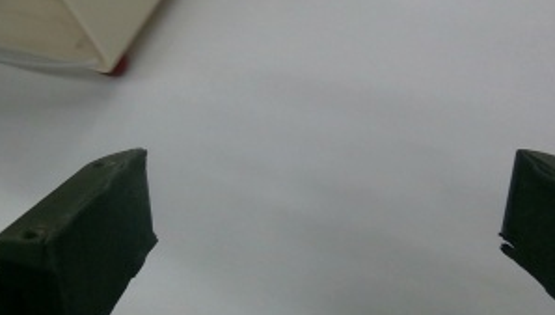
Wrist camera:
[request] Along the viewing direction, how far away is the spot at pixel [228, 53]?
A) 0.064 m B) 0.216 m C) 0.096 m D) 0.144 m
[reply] B)
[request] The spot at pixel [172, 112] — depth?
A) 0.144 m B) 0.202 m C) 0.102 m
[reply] B)
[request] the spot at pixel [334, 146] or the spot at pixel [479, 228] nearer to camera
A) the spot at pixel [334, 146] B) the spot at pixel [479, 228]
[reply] B)
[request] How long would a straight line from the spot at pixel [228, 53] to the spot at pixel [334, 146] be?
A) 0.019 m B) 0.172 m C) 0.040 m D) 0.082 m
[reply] D)
